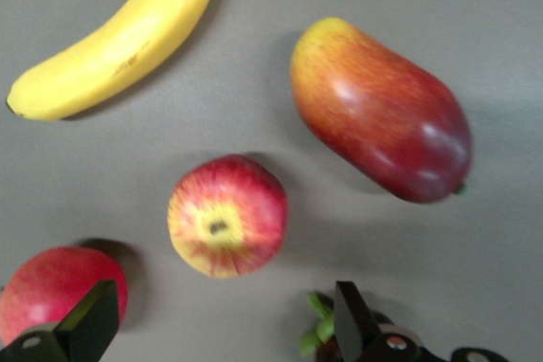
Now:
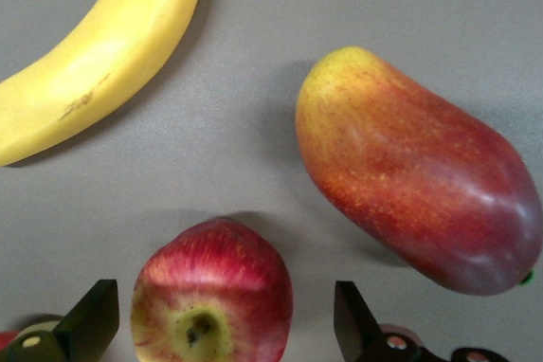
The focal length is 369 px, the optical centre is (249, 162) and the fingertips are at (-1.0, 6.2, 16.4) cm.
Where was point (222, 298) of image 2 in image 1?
[235, 200]
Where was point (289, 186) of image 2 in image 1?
[286, 130]
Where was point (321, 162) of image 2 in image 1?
[308, 103]
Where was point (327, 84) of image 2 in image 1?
[312, 45]
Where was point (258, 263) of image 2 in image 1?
[261, 178]
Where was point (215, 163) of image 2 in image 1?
[229, 114]
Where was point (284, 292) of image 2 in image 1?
[281, 198]
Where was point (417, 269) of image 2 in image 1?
[380, 184]
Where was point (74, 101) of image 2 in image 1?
[123, 63]
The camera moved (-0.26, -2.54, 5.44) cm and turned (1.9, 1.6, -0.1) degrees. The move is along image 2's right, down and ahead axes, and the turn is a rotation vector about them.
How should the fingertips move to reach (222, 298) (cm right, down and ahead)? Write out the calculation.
Same point in image 1: (235, 200)
Lens distortion: small
Corrected for the turn = (235, 200) rotated by (-1.9, -1.6, 0.1) degrees = (225, 212)
Shift in y = 212 - 298 = -86 px
Pixels from centre = 212 - 162 = 50 px
Depth = (focal length · move down - pixels from centre · move ahead) / shift = (369 · (-2.54) - 50 · 5.44) / (-86) = (-937.26 - 272) / (-86) = -1209.26 / (-86) = 14.1 cm
Right of the camera = (x - centre x) · depth / focal length = (222 - 249) · 14.1 / 369 = -1.0 cm
Down from the camera = (y - centre y) · depth / focal length = (298 - 162) · 14.1 / 369 = 5.2 cm
From the fingertips = (right, down, depth) - fingertips = (-1.0, 5.2, 14.1) - (-1.0, 6.2, 16.4) = (0.0, -1.0, -2.3) cm
Between the fingers? maybe
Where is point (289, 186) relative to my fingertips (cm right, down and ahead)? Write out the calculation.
Same point in image 1: (286, 130)
Lens distortion: small
Corrected for the turn = (286, 130) rotated by (-1.9, -1.6, 0.1) degrees = (276, 142)
Shift in y = 142 - 186 = -44 px
Pixels from centre = 142 - 162 = -20 px
Depth = (focal length · move down - pixels from centre · move ahead) / shift = (369 · (-2.54) - (-20) · 5.44) / (-44) = (-937.26 - (-108.8)) / (-44) = -828.46 / (-44) = 18.8 cm
Right of the camera = (x - centre x) · depth / focal length = (289 - 249) · 18.8 / 369 = 2.0 cm
Down from the camera = (y - centre y) · depth / focal length = (186 - 162) · 18.8 / 369 = 1.2 cm
From the fingertips = (right, down, depth) - fingertips = (2.0, 1.2, 18.8) - (-1.0, 6.2, 16.4) = (3.0, -5.0, 2.4) cm
Between the fingers? no
